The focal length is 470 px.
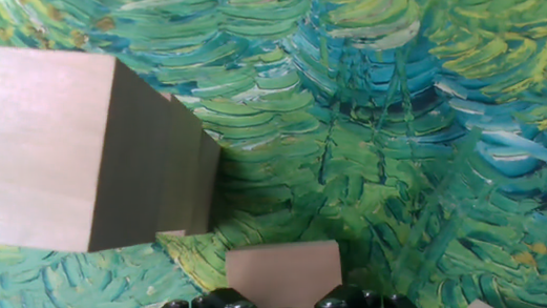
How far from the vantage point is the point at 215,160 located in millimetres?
297

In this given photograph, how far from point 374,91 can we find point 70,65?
209 millimetres

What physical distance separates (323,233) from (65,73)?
0.20 meters

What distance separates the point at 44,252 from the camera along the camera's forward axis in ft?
1.01

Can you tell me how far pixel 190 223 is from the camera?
0.26 meters

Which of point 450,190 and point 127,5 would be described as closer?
point 450,190

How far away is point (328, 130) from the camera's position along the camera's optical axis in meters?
0.31

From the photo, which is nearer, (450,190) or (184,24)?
(450,190)

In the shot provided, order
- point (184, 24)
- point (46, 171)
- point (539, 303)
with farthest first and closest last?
point (184, 24), point (539, 303), point (46, 171)

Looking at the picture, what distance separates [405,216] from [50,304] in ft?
0.75

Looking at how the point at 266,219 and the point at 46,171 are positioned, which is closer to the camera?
the point at 46,171

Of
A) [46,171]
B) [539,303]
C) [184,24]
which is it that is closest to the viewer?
[46,171]

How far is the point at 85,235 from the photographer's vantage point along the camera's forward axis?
135 millimetres

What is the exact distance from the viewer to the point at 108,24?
32.9 centimetres

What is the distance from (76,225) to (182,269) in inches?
6.81

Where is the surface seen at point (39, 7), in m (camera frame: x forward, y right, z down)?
(0.334, -0.159, -0.099)

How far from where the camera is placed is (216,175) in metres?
0.31

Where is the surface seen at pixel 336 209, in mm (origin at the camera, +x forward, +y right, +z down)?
(299, 40, 35)

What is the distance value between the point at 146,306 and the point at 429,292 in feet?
0.58

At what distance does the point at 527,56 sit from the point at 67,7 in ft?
1.01

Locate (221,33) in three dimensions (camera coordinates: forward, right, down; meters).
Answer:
(0.322, -0.035, -0.081)

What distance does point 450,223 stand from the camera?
29.2 centimetres

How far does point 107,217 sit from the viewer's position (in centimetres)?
14.5
